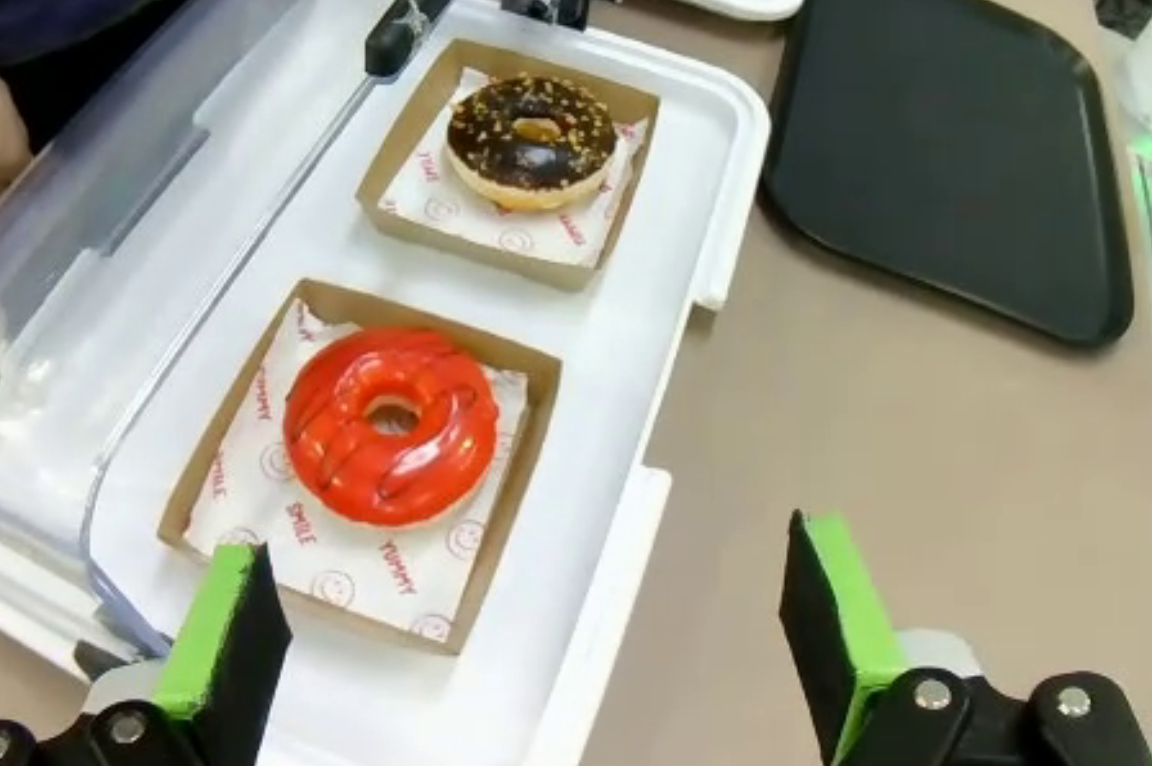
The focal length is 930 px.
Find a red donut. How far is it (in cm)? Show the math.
Position in the image: (376, 476)
Edge pixels: (284, 426), (495, 426)
Apparent size = 495 − 284 = 211 px
Physical size ≈ 8.8 cm
Depth = focal length × physical size ÷ apparent size = 930 × 8.8 ÷ 211 = 38.8 cm
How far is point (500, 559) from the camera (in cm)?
38.1
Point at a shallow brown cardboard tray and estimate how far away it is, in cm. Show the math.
Position in the image: (628, 104)
Edge pixels: (394, 125), (630, 198)
Apparent size = √((630 − 394)² + (198 − 125)²) = 247 px
Physical size ≈ 13.6 cm
Depth = focal length × physical size ÷ apparent size = 930 × 13.6 ÷ 247 = 51.2 cm
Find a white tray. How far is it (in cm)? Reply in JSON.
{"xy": [451, 751], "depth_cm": 33.1}
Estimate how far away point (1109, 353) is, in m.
0.472
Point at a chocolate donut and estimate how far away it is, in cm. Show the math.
Position in the image: (531, 140)
Edge pixels: (448, 142), (615, 142)
Apparent size = 615 − 448 = 167 px
Physical size ≈ 9.0 cm
Depth = focal length × physical size ÷ apparent size = 930 × 9.0 ÷ 167 = 50.1 cm
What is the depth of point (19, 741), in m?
0.088
